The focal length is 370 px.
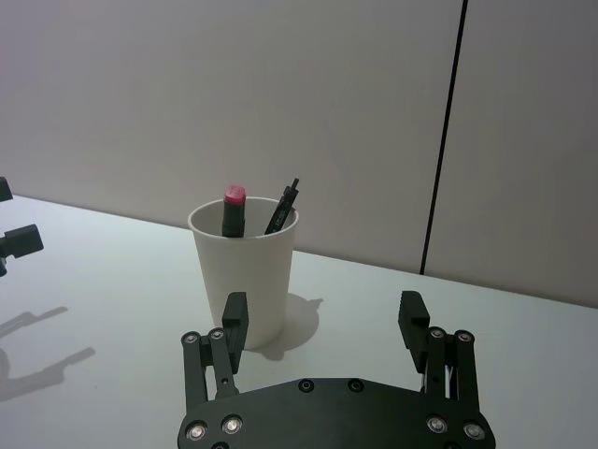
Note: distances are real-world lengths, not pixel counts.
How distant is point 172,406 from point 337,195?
28.0cm

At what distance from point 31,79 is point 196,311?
46.3 centimetres

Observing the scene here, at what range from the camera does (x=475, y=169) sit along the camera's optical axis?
1.235 ft

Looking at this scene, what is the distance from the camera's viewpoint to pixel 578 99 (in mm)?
323

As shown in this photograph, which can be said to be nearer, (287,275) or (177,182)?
(287,275)

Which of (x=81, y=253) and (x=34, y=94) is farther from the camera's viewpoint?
(x=34, y=94)

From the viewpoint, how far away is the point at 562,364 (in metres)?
0.311

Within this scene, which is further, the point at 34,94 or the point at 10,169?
the point at 10,169

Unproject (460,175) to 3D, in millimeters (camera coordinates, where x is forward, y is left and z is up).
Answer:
(384, -167, 52)

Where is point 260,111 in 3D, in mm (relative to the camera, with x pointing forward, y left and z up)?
(435, 48, 134)

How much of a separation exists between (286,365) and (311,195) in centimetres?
21.6

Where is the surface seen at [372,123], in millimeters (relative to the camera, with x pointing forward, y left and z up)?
(395, -77, 109)

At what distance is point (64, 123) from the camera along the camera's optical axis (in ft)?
1.823

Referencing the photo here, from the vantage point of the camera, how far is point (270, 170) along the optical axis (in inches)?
18.16

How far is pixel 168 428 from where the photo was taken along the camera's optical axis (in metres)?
0.248

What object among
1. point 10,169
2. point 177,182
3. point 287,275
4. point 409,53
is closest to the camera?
point 287,275

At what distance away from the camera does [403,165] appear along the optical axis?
40.1cm

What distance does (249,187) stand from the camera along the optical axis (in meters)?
0.481

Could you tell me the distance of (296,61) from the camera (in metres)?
0.397

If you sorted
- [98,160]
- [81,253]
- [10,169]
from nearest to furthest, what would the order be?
[81,253] → [98,160] → [10,169]

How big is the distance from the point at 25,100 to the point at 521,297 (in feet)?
2.426

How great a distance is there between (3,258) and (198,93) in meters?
0.288

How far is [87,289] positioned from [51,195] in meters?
0.328
